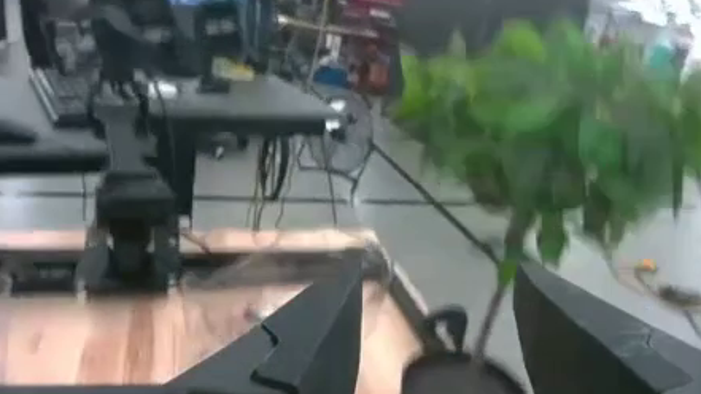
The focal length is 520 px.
Of the point at (539, 251) and the point at (197, 316), the camera is closer to the point at (539, 251).
In camera coordinates, the point at (175, 124) has a depth of 1066 millimetres.
The segment joining the point at (539, 251) and the point at (453, 367) has a length of 212 millimetres.
The camera is separated from the point at (197, 108) by 1118 millimetres.
The point at (402, 115) is at a depth of 414 millimetres.
The estimated distance from the point at (197, 108) to the point at (175, 124) is 72 millimetres.
